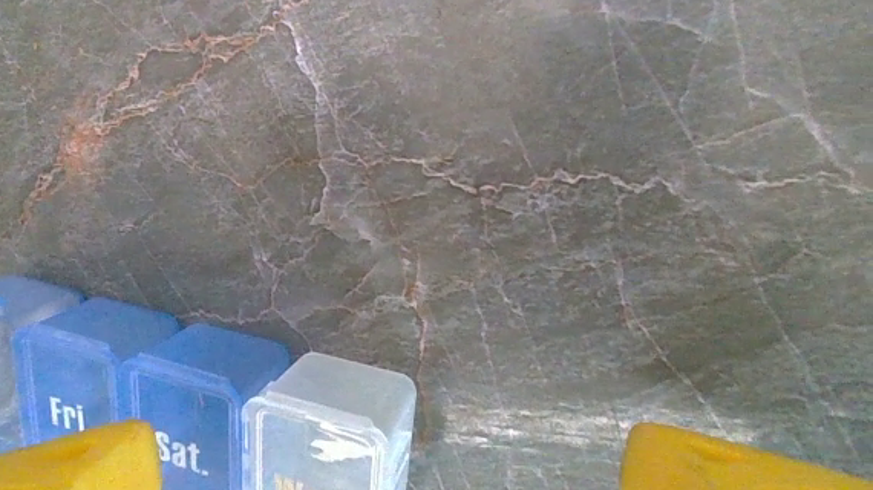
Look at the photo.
In the photo, the translucent blue pill organiser near x=285, y=455 is found to the left of the gripper.
In the camera picture, the jaws need to travel toward the translucent blue pill organiser near x=285, y=455 by going down.
